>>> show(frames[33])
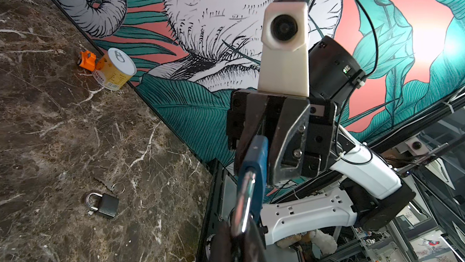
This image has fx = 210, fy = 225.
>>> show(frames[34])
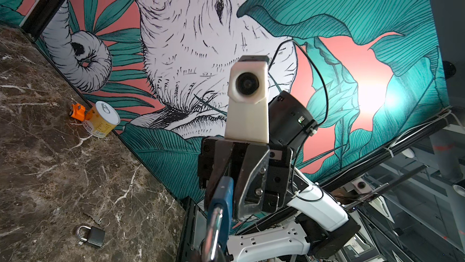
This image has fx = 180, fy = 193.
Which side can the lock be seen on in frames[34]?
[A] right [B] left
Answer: [B]
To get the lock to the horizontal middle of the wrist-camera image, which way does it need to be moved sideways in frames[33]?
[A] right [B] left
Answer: [A]
